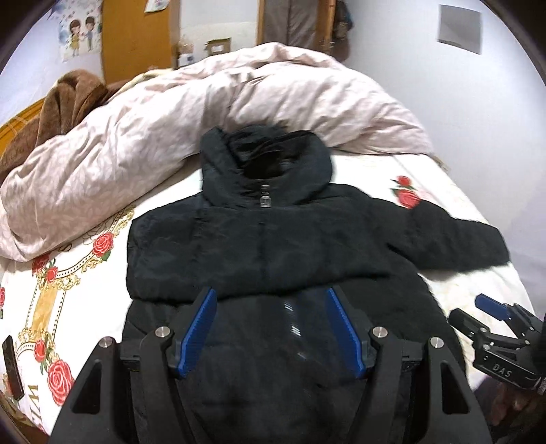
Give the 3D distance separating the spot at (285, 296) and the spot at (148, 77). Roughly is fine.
29 inches
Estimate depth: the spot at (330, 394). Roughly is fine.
7 inches
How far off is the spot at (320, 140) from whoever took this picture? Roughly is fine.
16 inches
